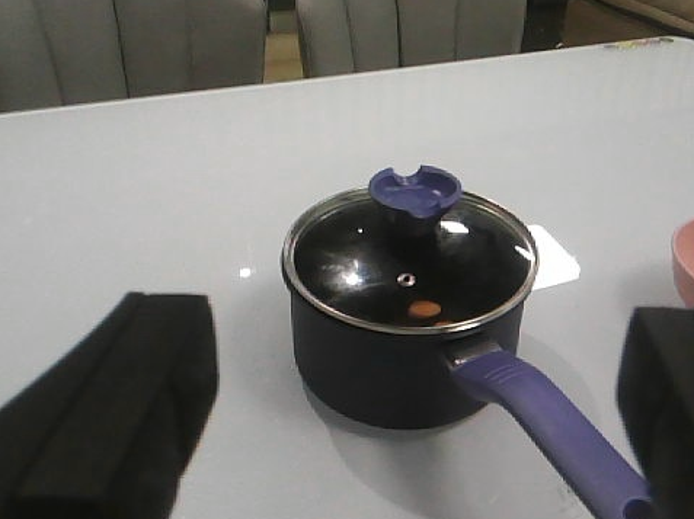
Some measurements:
(1) Tell me how long the lid seen at <406, 255> is, end to end.
Solution: 16.9 centimetres
(2) What's the range from the camera to the lid seen at <406, 255>?
Solution: 46.1 centimetres
